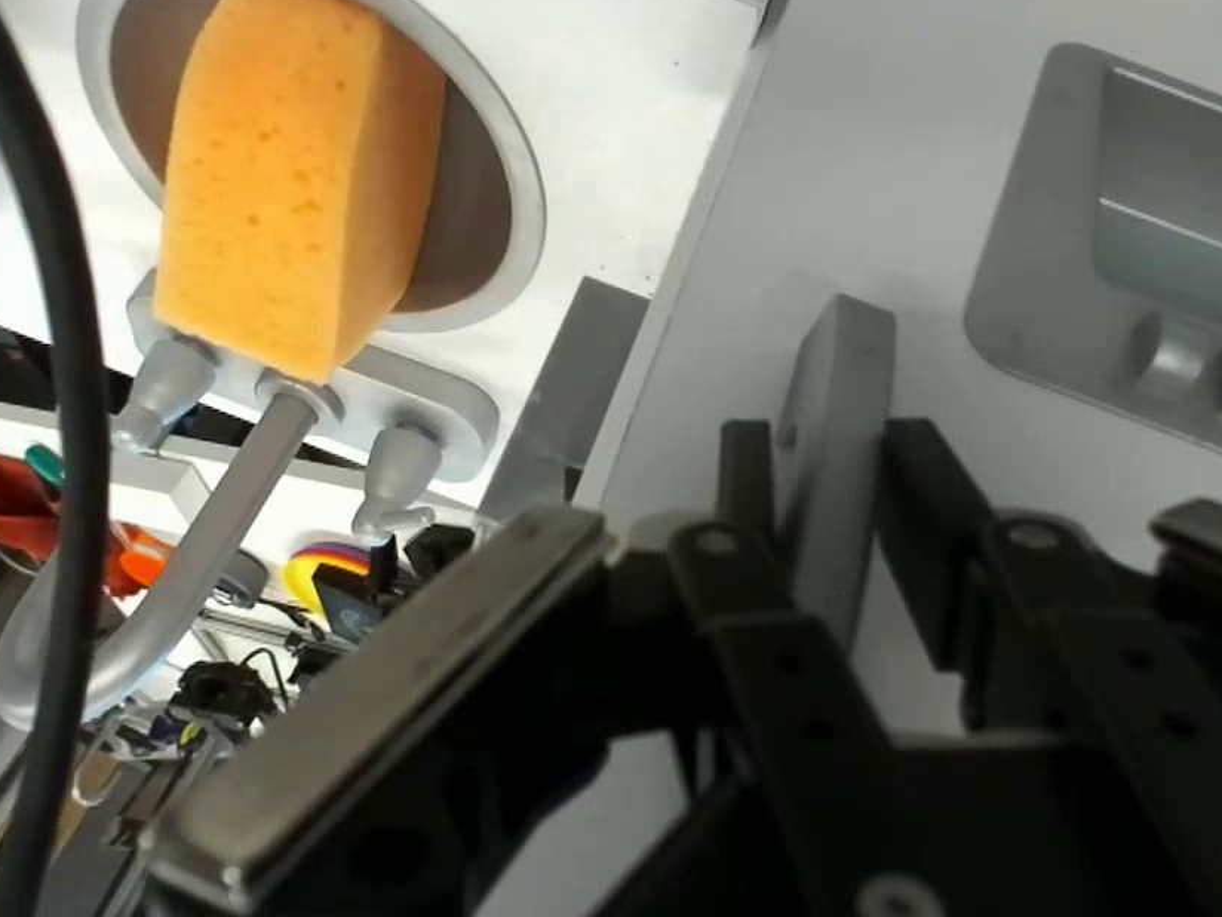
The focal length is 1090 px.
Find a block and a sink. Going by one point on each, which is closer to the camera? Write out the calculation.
Block: at (275, 175), depth ≈ 30.5 cm
Sink: at (530, 221), depth ≈ 35.3 cm
Comparison: 30.5 < 35.3
Closer: block
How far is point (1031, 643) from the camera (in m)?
0.10
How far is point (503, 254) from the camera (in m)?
0.37
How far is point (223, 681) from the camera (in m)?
1.25
